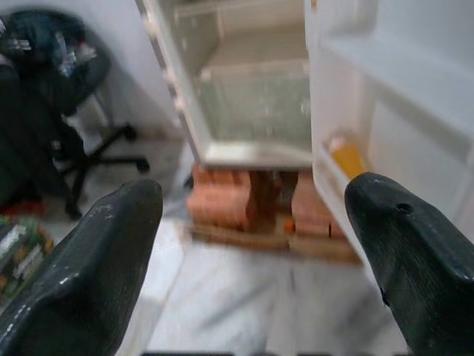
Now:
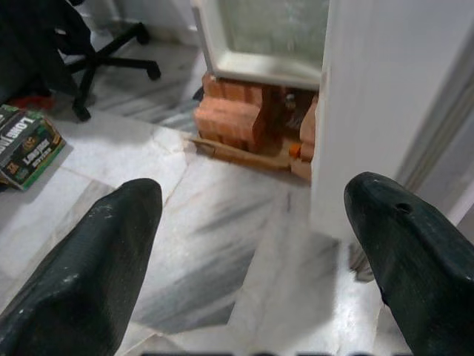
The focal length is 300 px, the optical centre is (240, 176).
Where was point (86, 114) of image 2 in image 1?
[78, 214]
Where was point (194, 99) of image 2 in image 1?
[184, 187]
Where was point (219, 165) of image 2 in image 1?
[217, 251]
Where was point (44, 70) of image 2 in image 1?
[38, 179]
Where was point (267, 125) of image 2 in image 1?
[258, 204]
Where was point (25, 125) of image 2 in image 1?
[17, 235]
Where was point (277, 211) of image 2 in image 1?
[282, 290]
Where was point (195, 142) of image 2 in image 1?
[190, 229]
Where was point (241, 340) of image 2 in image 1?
out of view
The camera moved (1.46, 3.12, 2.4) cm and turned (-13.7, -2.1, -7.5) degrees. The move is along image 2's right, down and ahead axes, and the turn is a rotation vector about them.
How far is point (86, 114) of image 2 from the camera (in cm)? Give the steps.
In image 1: (78, 214)
Lens distortion: small
Without the rotation = (78, 214) rotated by (13.7, 2.1, 7.5) degrees = (92, 122)
Disparity in y = 122 - 114 = 8 px, too small to triangulate
Depth by eye ~ 122.6 cm
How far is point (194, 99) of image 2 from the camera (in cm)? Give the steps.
In image 1: (184, 187)
Lens distortion: small
Without the rotation = (184, 187) rotated by (13.7, 2.1, 7.5) degrees = (198, 108)
Disparity in y = 108 - 99 = 9 px, too small to triangulate
Depth by eye ~ 120.7 cm
